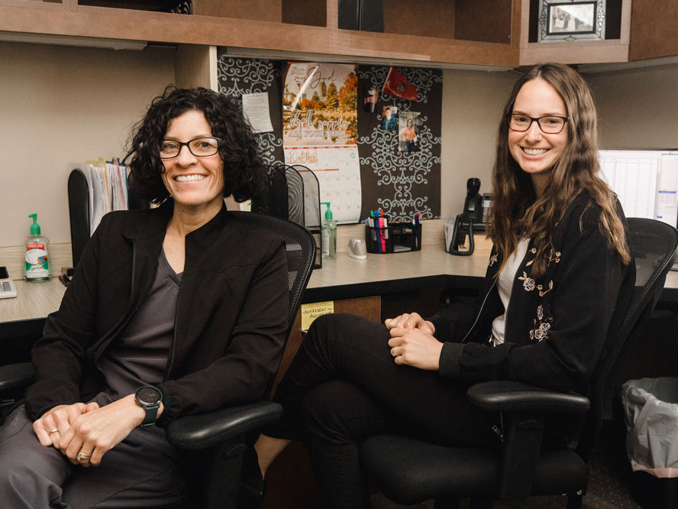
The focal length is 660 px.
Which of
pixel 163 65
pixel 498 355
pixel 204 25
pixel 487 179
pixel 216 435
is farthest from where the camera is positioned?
pixel 487 179

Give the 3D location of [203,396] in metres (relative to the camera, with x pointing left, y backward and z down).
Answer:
(0.24, -1.16, 0.25)

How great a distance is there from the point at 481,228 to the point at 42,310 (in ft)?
5.09

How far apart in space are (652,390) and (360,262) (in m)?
1.07

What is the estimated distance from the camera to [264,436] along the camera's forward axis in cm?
156

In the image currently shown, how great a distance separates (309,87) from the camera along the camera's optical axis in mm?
2397

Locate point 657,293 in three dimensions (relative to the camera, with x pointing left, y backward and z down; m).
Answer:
(-0.66, -1.35, 0.08)

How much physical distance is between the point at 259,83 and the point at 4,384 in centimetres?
139

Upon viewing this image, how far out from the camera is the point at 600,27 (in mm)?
2285

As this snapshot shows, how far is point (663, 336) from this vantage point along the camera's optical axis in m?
2.57

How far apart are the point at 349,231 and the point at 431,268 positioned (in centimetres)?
47

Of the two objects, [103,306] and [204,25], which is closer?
[103,306]

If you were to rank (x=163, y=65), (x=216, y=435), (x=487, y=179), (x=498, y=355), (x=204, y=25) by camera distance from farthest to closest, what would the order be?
(x=487, y=179) → (x=163, y=65) → (x=204, y=25) → (x=498, y=355) → (x=216, y=435)

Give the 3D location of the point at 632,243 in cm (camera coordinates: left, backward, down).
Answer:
(-65, -145, -2)

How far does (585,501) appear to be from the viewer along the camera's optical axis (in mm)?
2137

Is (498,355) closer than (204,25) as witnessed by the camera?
Yes

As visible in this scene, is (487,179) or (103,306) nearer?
(103,306)

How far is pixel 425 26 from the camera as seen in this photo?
2632mm

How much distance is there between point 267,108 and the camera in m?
2.35

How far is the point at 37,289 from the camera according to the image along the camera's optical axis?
76.1 inches

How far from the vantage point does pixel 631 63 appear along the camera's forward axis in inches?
94.0

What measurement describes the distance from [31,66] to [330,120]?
102 cm

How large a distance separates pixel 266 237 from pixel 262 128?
1.01 metres
